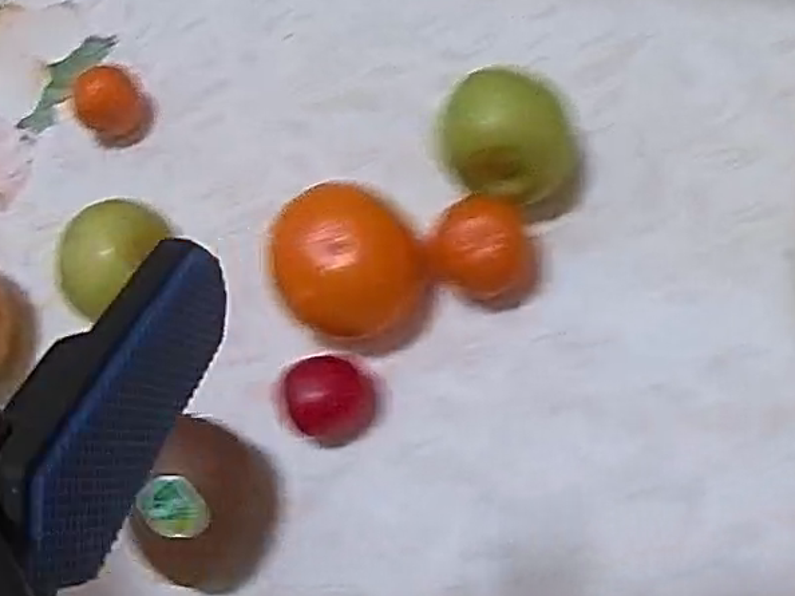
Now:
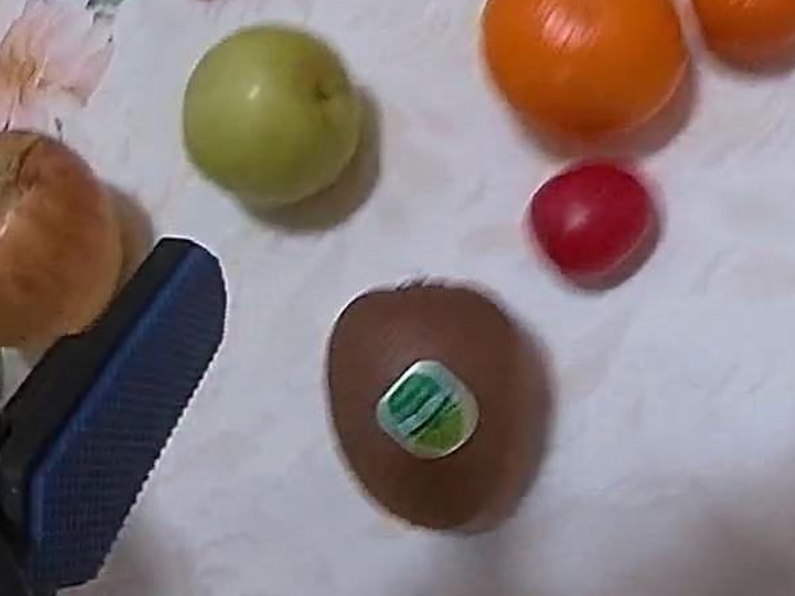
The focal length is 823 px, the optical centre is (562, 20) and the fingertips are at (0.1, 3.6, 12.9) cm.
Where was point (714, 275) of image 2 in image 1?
[410, 456]
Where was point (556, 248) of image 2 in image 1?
[294, 412]
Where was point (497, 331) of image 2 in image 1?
[238, 462]
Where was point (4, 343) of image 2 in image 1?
out of view
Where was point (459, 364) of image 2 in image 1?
[200, 481]
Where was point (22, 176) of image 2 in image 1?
out of view
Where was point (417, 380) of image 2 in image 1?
[164, 486]
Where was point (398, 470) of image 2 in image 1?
[148, 540]
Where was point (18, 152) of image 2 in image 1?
out of view
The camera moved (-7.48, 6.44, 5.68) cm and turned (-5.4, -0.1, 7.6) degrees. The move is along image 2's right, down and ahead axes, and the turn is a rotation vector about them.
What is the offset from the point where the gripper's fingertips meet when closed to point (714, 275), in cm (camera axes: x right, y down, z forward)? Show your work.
Same point in image 1: (410, 456)
Lens distortion: too large to triangulate
Estimated depth ≈ 21.3 cm
Right of the camera ≈ 4.1 cm
Down from the camera ≈ 6.9 cm
From the fingertips = (right, down, depth) - fingertips = (4.1, 6.9, 21.3) - (0.1, 3.6, 12.9) = (4.0, 3.3, 8.4) cm
Would the fingertips close on that exact spot? no
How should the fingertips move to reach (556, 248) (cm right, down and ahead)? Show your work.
Same point in image 1: (294, 412)
Lens distortion: too large to triangulate
Estimated depth ≈ 20.7 cm
Right of the camera ≈ -0.2 cm
Down from the camera ≈ 5.9 cm
From the fingertips = (right, down, depth) - fingertips = (-0.2, 5.9, 20.7) - (0.1, 3.6, 12.9) = (-0.3, 2.3, 7.8) cm
Would the fingertips close on that exact spot? no
